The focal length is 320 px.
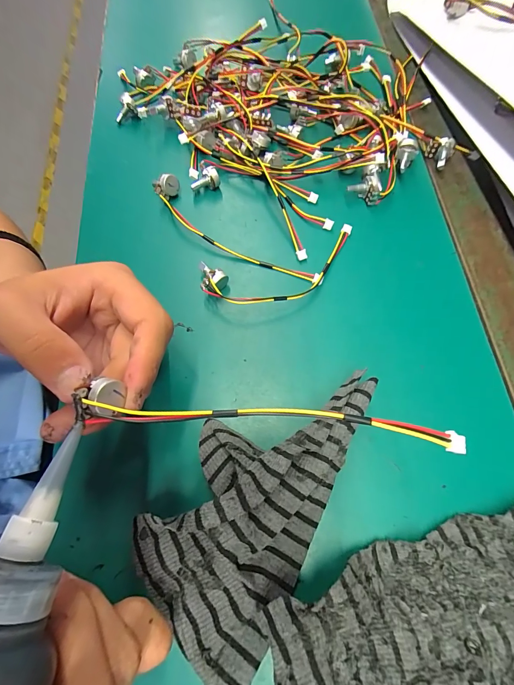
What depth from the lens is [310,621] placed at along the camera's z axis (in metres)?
0.15

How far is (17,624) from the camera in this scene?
3.57 inches

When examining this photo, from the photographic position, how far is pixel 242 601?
0.509ft

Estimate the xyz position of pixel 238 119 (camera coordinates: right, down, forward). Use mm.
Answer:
(-16, -192, 276)

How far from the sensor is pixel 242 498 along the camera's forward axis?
0.15 m

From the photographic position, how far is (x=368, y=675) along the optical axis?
0.501 feet

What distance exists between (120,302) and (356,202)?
0.699ft

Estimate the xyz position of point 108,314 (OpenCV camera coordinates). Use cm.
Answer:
(-7.9, -1.5, 17.0)

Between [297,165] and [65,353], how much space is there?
23.0cm

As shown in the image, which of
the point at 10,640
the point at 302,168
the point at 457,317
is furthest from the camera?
the point at 302,168

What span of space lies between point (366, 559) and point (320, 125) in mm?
346

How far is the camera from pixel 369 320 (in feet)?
0.80

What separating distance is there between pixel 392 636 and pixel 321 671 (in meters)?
0.04

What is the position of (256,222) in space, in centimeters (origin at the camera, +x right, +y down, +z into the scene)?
(0.0, -10.1, 26.8)

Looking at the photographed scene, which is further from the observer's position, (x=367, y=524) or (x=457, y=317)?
(x=457, y=317)

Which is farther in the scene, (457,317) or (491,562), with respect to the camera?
(457,317)

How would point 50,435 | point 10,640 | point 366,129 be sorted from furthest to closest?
point 366,129
point 50,435
point 10,640

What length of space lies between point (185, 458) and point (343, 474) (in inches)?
4.01

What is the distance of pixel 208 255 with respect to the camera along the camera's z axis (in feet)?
0.87

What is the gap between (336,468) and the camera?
0.19 m

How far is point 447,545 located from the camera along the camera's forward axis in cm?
17.8

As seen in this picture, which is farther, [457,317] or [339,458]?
[457,317]

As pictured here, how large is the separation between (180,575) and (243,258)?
0.21 meters
